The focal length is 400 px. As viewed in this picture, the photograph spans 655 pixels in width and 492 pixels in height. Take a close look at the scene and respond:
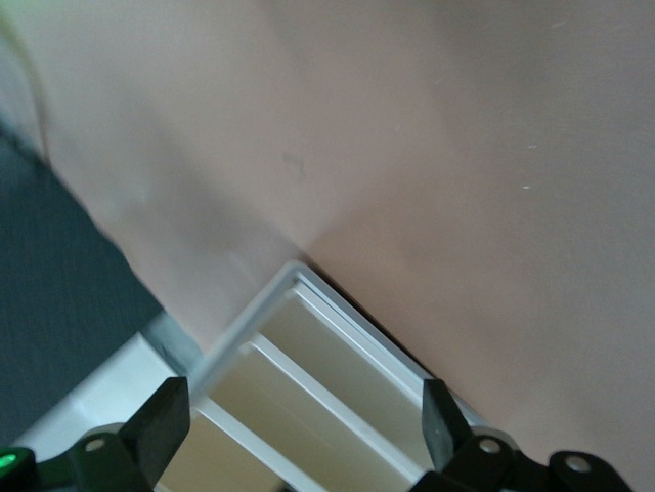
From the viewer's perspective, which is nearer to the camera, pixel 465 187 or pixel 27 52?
pixel 465 187

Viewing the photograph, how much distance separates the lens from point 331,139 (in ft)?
0.939

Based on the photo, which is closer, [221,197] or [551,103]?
[551,103]

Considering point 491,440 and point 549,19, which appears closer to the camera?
point 491,440

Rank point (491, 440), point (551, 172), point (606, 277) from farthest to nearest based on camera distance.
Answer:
point (606, 277) → point (551, 172) → point (491, 440)

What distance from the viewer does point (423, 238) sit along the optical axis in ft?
0.976

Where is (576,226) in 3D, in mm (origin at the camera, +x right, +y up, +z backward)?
(142, 14, -228)

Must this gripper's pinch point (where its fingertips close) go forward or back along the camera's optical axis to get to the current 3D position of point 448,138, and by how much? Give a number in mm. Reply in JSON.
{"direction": "forward", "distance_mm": 73}

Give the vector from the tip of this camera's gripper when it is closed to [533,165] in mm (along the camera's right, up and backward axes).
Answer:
(123, 109, -56)

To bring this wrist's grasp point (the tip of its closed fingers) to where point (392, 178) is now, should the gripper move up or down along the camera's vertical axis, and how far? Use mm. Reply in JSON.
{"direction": "up", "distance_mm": 112}

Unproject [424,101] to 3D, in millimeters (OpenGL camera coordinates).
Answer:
(55, 87, -231)

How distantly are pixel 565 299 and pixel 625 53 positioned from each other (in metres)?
0.153

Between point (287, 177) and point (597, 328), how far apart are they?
25.5 centimetres

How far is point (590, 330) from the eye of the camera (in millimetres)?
268

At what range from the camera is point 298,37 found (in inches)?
9.80

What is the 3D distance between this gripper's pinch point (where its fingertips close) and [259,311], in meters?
0.194

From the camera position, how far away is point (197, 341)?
783 mm

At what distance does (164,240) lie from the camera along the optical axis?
55.8 centimetres

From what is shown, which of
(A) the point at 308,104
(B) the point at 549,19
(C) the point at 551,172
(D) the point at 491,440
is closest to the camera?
(D) the point at 491,440

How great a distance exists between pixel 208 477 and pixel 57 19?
430 millimetres

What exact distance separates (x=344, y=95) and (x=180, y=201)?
0.915 feet

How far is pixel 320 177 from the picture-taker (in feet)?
1.037

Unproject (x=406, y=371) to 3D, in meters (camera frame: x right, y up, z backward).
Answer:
(0.076, -0.121, -0.397)

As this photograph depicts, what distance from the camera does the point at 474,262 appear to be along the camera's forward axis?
0.286 m

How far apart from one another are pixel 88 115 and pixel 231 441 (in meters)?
0.395

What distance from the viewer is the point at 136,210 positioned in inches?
21.48

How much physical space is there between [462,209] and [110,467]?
23.4cm
